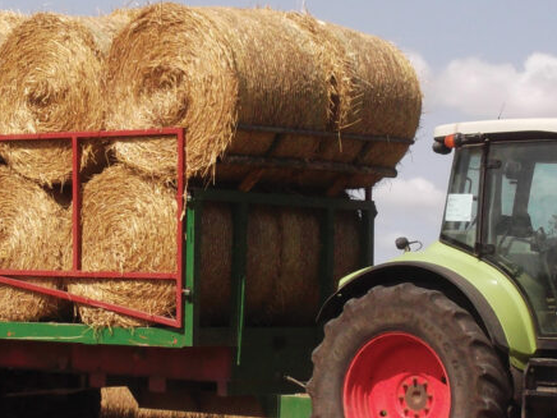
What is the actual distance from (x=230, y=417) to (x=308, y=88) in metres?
4.23

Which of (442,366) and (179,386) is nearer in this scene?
(442,366)

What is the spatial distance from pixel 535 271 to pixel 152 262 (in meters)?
2.62

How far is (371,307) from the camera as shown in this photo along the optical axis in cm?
842

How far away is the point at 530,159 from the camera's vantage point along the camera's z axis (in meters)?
8.19

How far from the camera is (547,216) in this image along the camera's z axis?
8.07m

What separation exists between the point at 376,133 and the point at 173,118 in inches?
66.3

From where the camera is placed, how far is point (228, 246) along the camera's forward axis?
9611 mm

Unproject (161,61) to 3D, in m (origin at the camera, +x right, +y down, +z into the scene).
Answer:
(-0.75, -0.95, 9.36)

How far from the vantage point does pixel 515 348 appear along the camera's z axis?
794 cm

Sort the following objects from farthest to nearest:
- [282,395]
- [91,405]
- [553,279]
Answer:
1. [91,405]
2. [282,395]
3. [553,279]

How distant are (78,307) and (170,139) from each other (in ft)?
4.64

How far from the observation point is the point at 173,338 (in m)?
9.30

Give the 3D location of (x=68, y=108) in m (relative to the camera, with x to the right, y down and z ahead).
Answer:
(-1.44, -0.69, 9.97)

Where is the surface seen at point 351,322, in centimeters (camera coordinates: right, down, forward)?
(43, 67, 848)

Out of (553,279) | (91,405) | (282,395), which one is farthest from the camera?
(91,405)

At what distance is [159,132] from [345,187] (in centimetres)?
187

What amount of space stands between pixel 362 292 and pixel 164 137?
64.9 inches

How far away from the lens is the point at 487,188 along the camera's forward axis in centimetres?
831

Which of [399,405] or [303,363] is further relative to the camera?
[303,363]

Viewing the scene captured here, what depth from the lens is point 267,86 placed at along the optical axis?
9.30m

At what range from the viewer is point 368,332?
8413mm

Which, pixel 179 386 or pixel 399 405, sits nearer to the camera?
pixel 399 405
